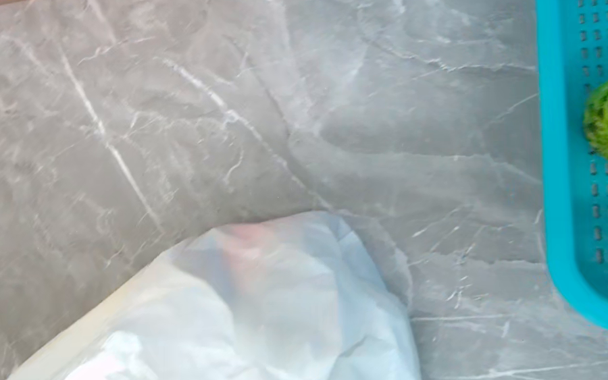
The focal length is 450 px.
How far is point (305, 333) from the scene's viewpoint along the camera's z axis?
0.993 ft

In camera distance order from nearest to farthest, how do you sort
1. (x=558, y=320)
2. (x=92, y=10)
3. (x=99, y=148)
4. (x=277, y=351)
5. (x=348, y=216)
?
(x=277, y=351) → (x=558, y=320) → (x=348, y=216) → (x=99, y=148) → (x=92, y=10)

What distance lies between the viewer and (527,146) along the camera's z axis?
40.0cm

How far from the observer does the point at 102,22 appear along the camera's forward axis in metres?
0.568

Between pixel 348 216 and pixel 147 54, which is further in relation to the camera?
pixel 147 54

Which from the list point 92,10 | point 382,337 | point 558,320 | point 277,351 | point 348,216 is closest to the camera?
point 277,351

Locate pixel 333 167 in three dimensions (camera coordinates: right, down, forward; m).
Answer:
(0.024, -0.021, 0.436)

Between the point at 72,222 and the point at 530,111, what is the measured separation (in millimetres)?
469

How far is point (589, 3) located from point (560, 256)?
0.816 feet

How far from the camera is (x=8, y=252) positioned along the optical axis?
0.503 meters

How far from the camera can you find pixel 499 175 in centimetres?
39.9

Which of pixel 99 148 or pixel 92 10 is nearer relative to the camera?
pixel 99 148

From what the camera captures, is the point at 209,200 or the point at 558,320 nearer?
the point at 558,320

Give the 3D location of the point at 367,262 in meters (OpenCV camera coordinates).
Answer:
(0.050, 0.055, 0.399)

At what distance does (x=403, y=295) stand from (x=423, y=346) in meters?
0.038

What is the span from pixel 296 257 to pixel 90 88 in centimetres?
37.6

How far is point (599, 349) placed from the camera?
355 mm

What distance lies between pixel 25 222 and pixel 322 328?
0.408m

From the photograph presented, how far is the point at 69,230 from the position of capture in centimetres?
49.1

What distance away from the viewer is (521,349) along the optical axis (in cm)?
36.5

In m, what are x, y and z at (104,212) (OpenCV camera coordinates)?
(-0.226, 0.023, 0.485)

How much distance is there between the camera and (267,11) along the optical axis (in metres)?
0.503

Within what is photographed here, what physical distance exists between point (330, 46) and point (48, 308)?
40.2 cm
